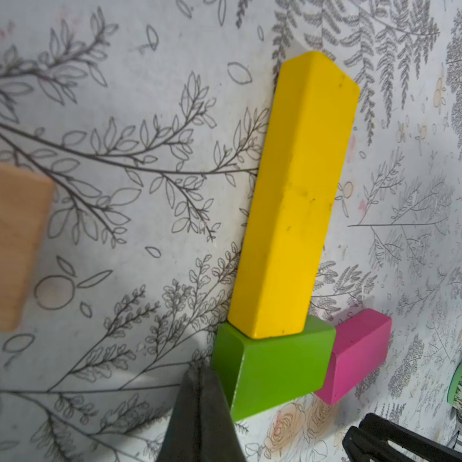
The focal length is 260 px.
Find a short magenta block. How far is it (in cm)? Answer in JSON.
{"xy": [362, 334], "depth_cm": 14.4}
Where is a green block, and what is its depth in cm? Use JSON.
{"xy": [274, 369], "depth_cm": 9.8}
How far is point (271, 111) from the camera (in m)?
0.093
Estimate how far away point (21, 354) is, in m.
0.064
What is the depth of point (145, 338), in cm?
8.3
